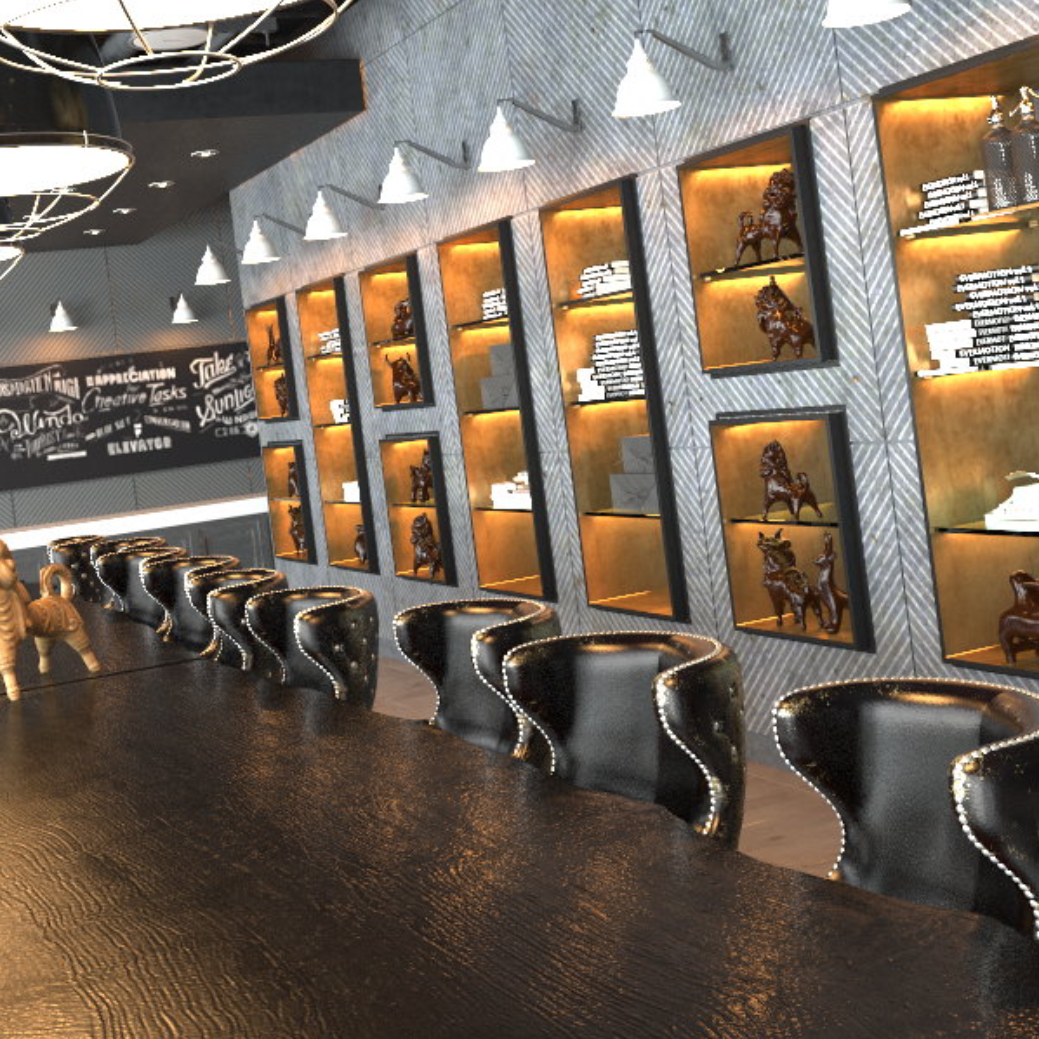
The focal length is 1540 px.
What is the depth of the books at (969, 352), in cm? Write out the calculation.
Opposite edges: (930, 350), (1010, 357)
True size ≈ 24.5 cm
Size in the image = sqrt((1010 - 930)^2 + (357 - 350)^2) = 80 px
Depth = focal length * true size / size in the image = 1540 * 24.5 / 80 = 471.6 cm
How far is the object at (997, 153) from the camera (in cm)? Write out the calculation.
Opposite edges: (994, 95), (1006, 208)
True size ≈ 33.5 cm
Size in the image = sqrt((1006 - 994)^2 + (208 - 95)^2) = 114 px
Depth = focal length * true size / size in the image = 1540 * 33.5 / 114 = 452.5 cm
